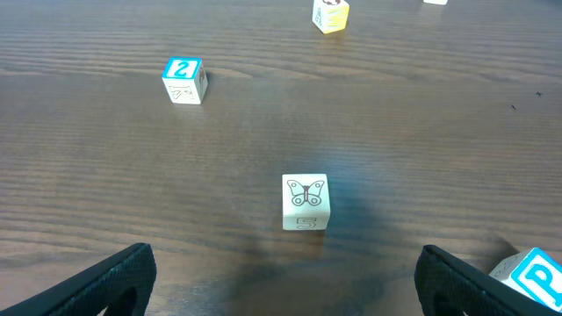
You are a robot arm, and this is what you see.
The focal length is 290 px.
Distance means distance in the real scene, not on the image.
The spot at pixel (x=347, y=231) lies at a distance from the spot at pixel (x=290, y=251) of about 0.043 metres.
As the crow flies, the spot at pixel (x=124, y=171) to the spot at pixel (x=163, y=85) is 0.103 metres.
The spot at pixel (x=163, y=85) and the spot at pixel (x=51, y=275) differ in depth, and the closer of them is the spot at pixel (x=51, y=275).
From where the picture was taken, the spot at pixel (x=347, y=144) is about 0.247 metres away.
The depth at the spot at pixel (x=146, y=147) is 0.246 metres.
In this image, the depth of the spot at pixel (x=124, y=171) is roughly 0.232 metres.
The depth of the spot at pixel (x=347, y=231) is 0.204 metres.
